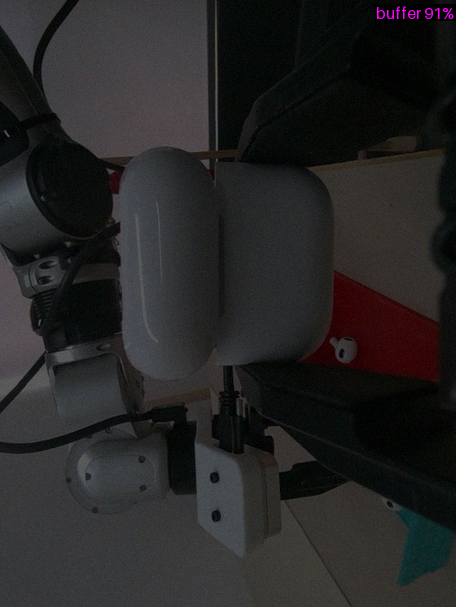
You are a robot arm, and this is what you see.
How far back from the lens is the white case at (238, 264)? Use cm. The depth is 8.7 centimeters.
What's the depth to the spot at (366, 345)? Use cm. It's roughly 25.1 centimeters from the lens.
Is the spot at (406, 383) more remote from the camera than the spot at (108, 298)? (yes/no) no
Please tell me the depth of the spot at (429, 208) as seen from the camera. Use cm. About 18.5 centimeters from the camera.
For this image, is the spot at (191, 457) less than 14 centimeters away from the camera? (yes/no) no
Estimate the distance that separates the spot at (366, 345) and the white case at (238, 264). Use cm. Best guess: 19.1 centimeters.
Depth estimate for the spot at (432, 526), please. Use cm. Depth: 20.4 centimeters.
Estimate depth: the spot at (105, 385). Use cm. Close to 24.2 centimeters.
